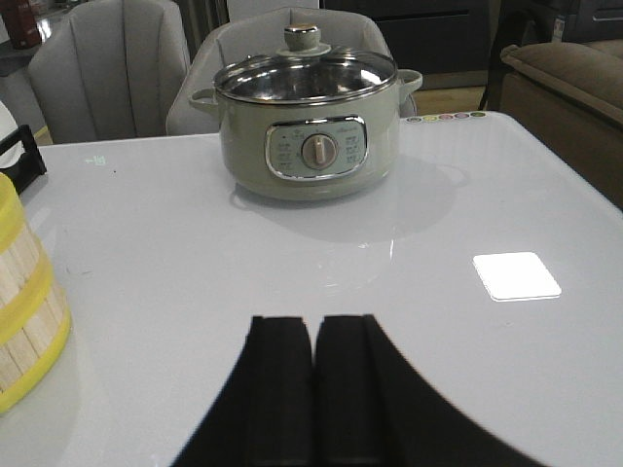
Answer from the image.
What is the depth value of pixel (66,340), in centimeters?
43.7 centimeters

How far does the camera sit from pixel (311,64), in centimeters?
60.9 centimeters

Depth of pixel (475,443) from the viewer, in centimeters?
7.0 centimeters

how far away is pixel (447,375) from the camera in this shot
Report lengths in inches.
14.7 inches

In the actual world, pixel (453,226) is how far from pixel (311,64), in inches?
10.5 inches

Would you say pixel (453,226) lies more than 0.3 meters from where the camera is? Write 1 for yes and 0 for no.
1

